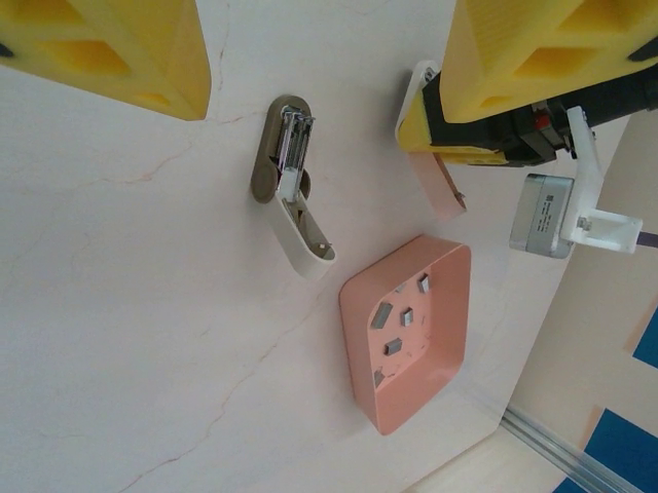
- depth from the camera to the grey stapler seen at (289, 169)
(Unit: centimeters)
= 24.1
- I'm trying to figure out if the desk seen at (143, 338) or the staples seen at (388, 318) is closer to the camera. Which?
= desk
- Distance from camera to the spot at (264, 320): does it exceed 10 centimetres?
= Yes
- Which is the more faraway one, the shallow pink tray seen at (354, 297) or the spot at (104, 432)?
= shallow pink tray seen at (354, 297)
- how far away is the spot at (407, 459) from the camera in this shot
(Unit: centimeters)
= 57.1
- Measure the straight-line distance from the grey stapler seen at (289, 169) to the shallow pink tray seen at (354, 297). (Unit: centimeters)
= 12.7
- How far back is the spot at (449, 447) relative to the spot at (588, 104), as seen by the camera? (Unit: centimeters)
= 45.6
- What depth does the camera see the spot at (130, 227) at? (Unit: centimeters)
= 21.6
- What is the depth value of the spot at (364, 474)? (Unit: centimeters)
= 50.3
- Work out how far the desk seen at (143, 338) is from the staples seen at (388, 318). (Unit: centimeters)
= 22.2
